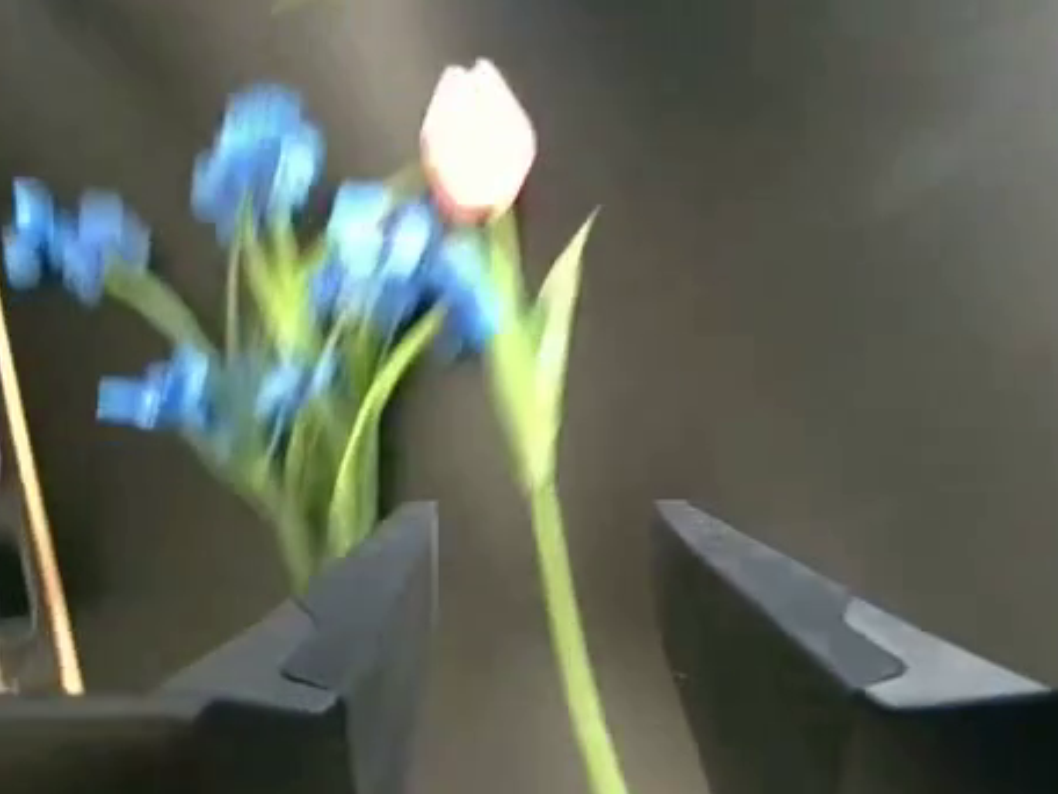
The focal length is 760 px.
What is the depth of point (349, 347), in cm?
28.3
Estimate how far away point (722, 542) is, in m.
0.089
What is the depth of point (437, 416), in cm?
28.1
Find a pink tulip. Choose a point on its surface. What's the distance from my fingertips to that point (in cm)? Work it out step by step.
Where the fingertips would meet: pixel (562, 539), depth ≈ 10.9 cm
Pink tulip: pixel (476, 135), depth ≈ 28.0 cm
Ahead = object depth - fingertip depth = 28.0 - 10.9 = 17.1 cm
Right of the fingertips ≈ -1.5 cm
Down from the fingertips ≈ -12.1 cm
Distance = √(ahead² + right² + down²) = √(17.1² + (-1.5)² + (-12.1)²) = 21.0 cm
